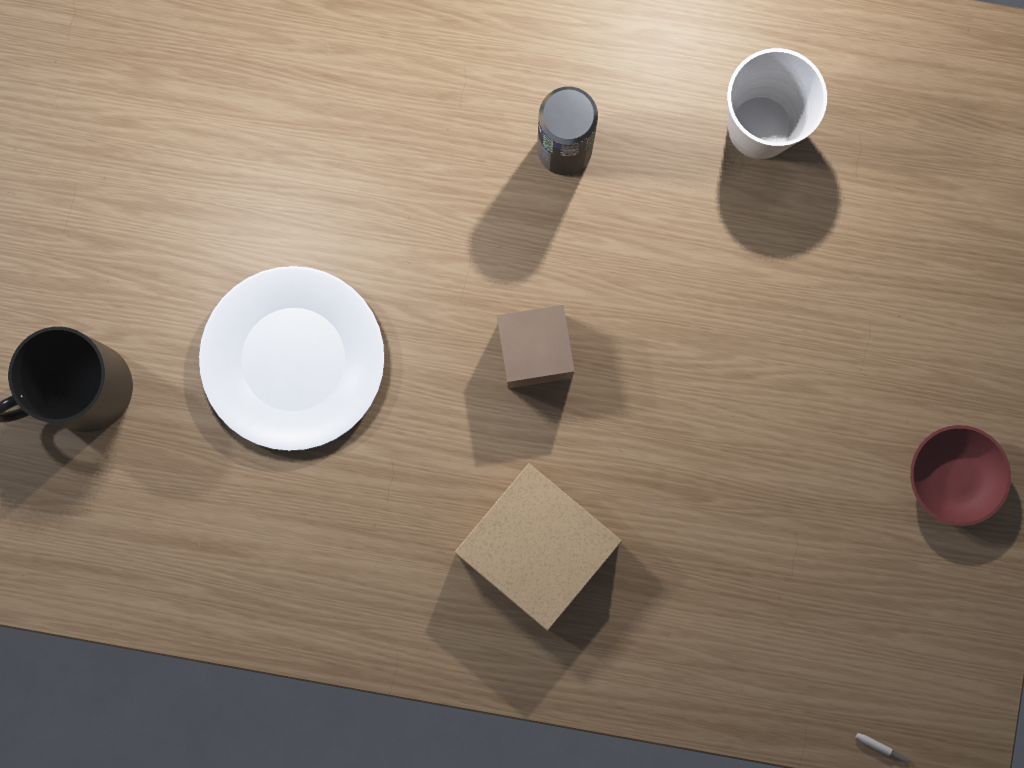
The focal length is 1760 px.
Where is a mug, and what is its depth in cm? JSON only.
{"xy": [67, 381], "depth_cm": 167.4}
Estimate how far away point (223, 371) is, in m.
1.667
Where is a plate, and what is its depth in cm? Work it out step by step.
Pixel: (291, 358)
Edge pixels: (250, 440), (332, 276)
Size in the image = sqrt((332 - 250)**2 + (440 - 276)**2) = 183 px
True size ~ 17.4 cm
Depth = focal length * true size / size in the image = 1760 * 17.4 / 183 = 167.3 cm
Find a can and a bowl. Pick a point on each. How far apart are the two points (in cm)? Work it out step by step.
Can: at (566, 130), depth ~ 156.3 cm
Bowl: at (960, 475), depth ~ 166.1 cm
Difference across the image ~ 48.7 cm
Depth difference = 166.1 - 156.3 = 9.8 cm
Total distance = sqrt(difference across the image**2 + depth difference**2) = sqrt(48.7**2 + 9.8**2) = 49.7 cm
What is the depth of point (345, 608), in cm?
165.5
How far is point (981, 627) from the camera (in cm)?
165.0
